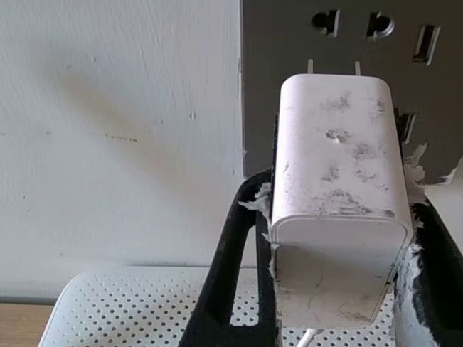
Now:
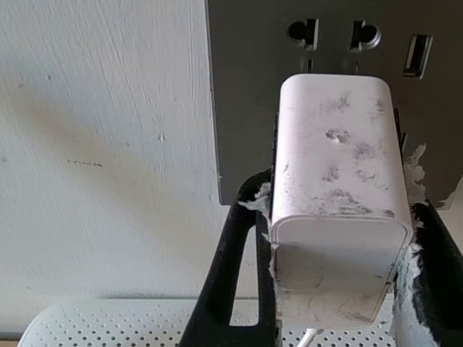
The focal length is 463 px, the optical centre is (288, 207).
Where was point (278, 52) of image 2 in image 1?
[302, 40]
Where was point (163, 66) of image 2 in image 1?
[197, 50]
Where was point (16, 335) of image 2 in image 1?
[47, 300]
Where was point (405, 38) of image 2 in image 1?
[414, 27]
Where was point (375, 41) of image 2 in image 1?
[389, 30]
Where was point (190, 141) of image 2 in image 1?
[218, 119]
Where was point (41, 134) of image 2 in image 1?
[84, 110]
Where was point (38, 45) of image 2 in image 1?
[87, 30]
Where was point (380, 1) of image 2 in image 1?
out of view
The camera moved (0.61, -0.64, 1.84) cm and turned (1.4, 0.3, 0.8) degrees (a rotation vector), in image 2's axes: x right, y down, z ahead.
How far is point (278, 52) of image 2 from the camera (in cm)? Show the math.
In image 1: (302, 40)
Lens distortion: small
With the camera's turn undone = (302, 40) rotated by (-1.4, -0.3, -0.8) degrees = (297, 53)
Disparity in x = 297 − 278 = 19 px
Pixels from centre = 297 − 288 = 9 px
Depth = (focal length × move right − pixels from centre × move ahead) / disparity = (463 × 0.61 − 9 × 1.84) / 19 = (282.43 − 16.56) / 19 = 265.87 / 19 = 14.0 cm
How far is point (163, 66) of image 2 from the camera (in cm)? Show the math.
In image 1: (197, 50)
Lens distortion: small
With the camera's turn undone = (197, 50) rotated by (-1.4, -0.3, -0.8) degrees = (193, 64)
Disparity in x = 193 − 163 = 30 px
Pixels from centre = 193 − 288 = -95 px
Depth = (focal length × move right − pixels from centre × move ahead) / disparity = (463 × 0.61 − (-95) × 1.84) / 30 = (282.43 − (-174.8)) / 30 = 457.23 / 30 = 15.2 cm
